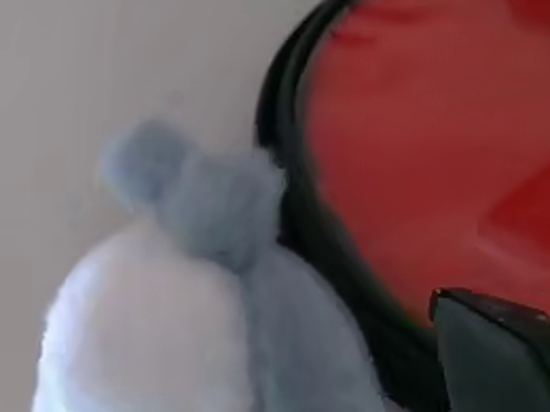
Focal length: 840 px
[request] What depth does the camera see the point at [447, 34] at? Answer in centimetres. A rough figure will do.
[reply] I'd estimate 27 cm.
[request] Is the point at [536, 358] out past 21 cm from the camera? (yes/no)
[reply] no
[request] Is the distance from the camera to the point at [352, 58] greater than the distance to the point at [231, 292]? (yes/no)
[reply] yes
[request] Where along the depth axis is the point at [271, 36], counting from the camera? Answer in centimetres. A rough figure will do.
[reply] Estimated at 28 cm.
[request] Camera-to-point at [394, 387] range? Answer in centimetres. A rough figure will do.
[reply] About 20 cm.
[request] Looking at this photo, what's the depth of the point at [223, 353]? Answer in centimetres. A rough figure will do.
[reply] The depth is 12 cm.
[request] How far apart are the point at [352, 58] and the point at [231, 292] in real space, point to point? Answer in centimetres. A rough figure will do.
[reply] Around 15 cm.
